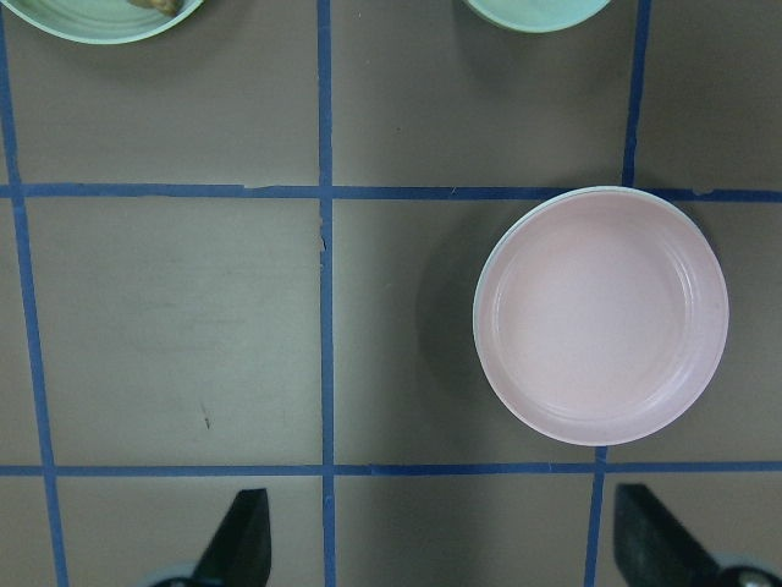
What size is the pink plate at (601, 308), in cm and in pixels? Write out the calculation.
True size ≈ 20.8 cm
Edges: (600, 187), (600, 444)
Size in pixels = 444 - 187 = 257 px
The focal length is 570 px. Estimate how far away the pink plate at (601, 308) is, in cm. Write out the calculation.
Depth = focal length · true size / size in pixels = 570 · 20.8 / 257 = 46.1 cm
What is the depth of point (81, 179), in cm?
44.6
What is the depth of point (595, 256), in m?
0.46
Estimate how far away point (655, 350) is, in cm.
47.7
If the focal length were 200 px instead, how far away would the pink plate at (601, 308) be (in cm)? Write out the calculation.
Depth = focal length · true size / size in pixels = 200 · 20.8 / 257 = 16.2 cm
